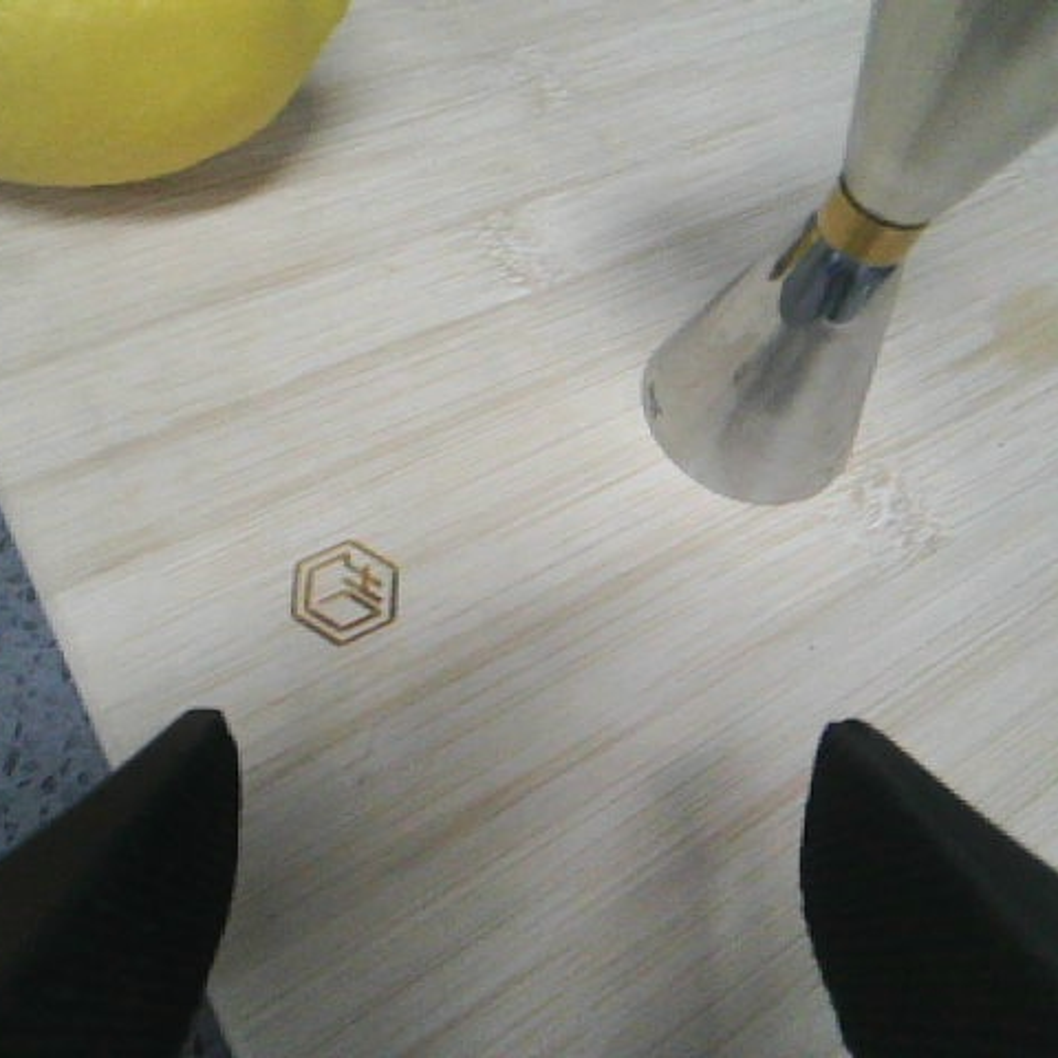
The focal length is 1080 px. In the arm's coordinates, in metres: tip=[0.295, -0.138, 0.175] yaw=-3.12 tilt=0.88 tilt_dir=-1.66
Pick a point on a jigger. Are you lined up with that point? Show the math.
Jigger: pixel (754, 395)
Where the gripper would land if lowered vertically: (475, 870)
Error right in the picture ≈ 0.043 m
Error up in the picture ≈ 0.076 m
Picture right, in the arm's axes = (cos(yaw), sin(yaw)) = (cos(-3.12), sin(-3.12)) = (-1.000, -0.022)
Picture up, in the arm's axes = (-sin(yaw), cos(yaw)) = (0.022, -1.000)
Move = error right × picture right + error up × picture up = 0.043 × (-1.000, -0.022) + 0.076 × (0.022, -1.000) = (-0.041, -0.077) m
New position = tip + move = (0.295, -0.138) + (-0.041, -0.077) = (0.254, -0.215) m
Length of the move = √((-0.041)² + (-0.077)²) = 0.087 m
Lined up (within 0.02 m)? 0.087 ≥ 0.02, so no
